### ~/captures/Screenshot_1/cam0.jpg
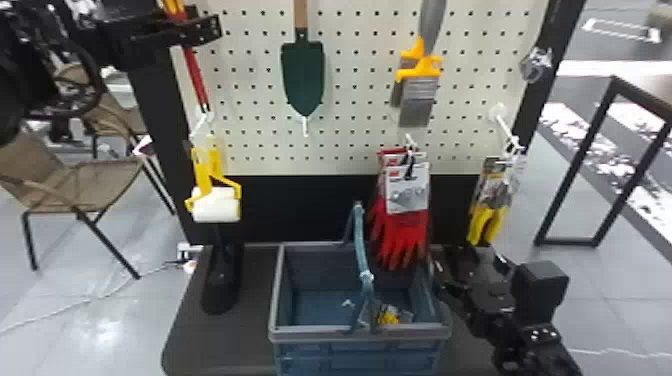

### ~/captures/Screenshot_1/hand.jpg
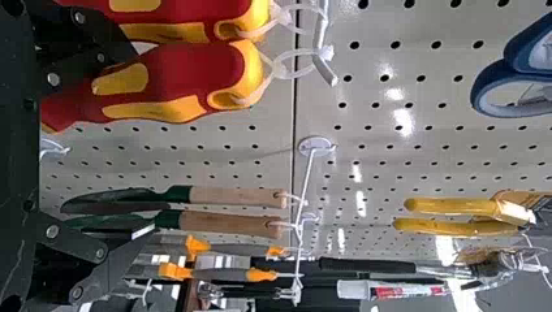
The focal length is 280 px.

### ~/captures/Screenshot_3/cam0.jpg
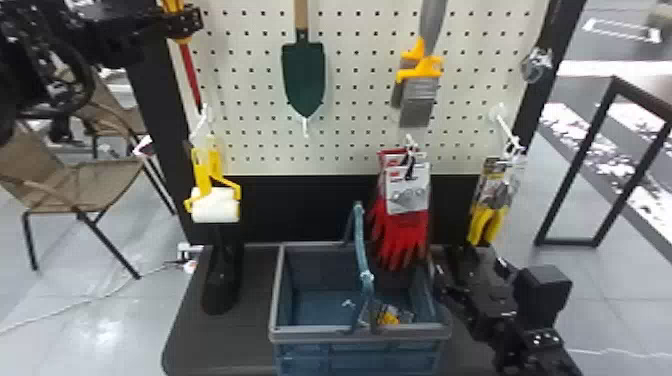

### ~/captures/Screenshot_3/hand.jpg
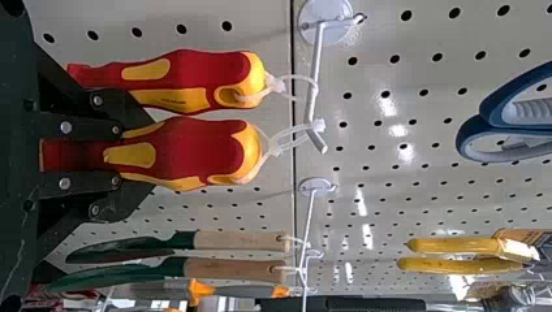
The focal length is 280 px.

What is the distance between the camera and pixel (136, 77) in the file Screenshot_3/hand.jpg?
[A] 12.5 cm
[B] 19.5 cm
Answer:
A
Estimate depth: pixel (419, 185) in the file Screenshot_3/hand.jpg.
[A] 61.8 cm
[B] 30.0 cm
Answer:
B
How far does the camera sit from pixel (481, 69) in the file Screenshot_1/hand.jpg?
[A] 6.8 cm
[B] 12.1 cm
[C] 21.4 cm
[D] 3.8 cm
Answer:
C
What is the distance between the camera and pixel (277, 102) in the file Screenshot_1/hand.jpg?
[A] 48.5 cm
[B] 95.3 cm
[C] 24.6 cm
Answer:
C
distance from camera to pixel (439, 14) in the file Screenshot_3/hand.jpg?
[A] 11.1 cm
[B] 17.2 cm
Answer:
B
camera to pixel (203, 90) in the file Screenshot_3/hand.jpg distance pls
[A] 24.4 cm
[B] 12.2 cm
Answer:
B
